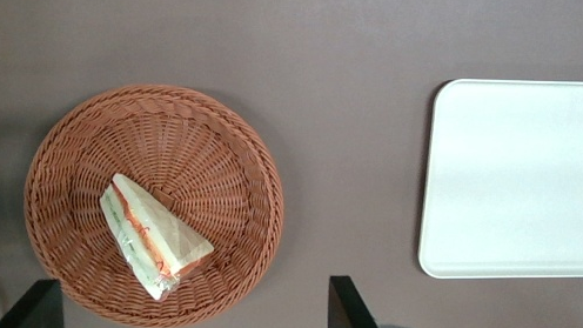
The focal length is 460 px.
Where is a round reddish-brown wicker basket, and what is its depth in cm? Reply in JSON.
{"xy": [75, 162], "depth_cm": 54.0}
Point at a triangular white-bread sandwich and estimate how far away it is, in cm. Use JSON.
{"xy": [154, 238], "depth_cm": 47.7}
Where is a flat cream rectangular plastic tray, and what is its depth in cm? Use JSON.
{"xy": [529, 179], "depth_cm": 59.2}
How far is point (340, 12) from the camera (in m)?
0.540
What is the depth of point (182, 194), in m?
0.552
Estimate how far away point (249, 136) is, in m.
0.503
